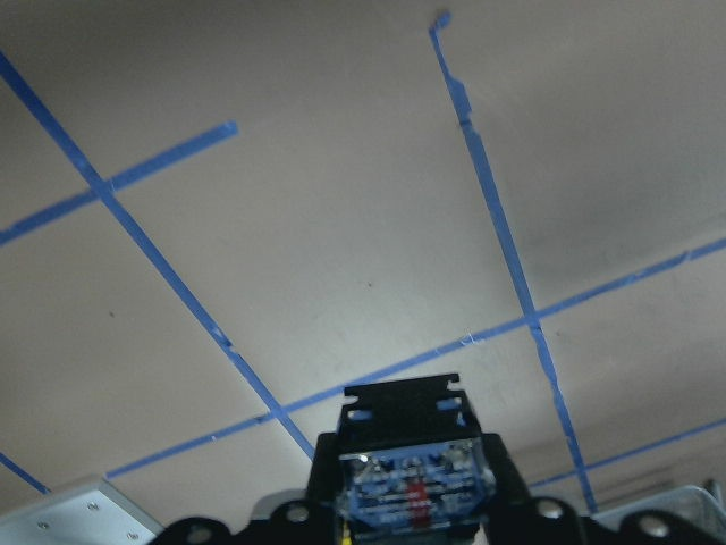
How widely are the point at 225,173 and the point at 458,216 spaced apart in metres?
0.168

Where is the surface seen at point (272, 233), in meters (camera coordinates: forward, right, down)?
(0.380, -0.067, -0.030)

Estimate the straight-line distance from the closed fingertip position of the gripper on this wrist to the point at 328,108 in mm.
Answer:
242

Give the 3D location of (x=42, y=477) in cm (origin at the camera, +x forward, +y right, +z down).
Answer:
(49.7, -30.7, 19.2)

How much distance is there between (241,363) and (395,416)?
31.6 centimetres

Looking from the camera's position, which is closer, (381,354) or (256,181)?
(256,181)

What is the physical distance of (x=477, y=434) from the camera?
0.469 feet

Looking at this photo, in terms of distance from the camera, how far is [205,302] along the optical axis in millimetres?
407

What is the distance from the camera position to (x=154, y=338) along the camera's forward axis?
421mm

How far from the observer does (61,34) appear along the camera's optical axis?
29.8 cm

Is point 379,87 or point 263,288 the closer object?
point 379,87

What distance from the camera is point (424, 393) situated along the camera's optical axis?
0.161 metres

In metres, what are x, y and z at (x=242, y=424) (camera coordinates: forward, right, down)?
(0.483, -0.114, 0.137)

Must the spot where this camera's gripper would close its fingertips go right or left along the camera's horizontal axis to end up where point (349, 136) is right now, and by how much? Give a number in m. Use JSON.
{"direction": "left", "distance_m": 0.023}

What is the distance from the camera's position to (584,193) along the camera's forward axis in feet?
1.266

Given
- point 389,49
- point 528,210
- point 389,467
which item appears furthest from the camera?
point 528,210

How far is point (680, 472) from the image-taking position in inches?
23.26

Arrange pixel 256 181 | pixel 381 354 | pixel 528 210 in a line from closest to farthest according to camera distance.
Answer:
pixel 256 181 < pixel 528 210 < pixel 381 354

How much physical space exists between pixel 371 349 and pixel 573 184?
205 millimetres

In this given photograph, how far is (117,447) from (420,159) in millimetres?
378

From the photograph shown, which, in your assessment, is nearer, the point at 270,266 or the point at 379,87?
the point at 379,87

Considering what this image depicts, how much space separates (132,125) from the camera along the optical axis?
33.0cm

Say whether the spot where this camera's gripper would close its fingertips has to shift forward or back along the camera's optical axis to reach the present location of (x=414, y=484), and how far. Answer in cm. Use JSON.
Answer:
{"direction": "back", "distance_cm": 2.3}

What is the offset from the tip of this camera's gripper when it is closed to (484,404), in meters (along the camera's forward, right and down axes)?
(0.339, 0.100, 0.066)

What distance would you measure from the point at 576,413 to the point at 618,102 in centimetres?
30.6

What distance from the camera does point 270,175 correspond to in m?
0.356

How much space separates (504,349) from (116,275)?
12.63 inches
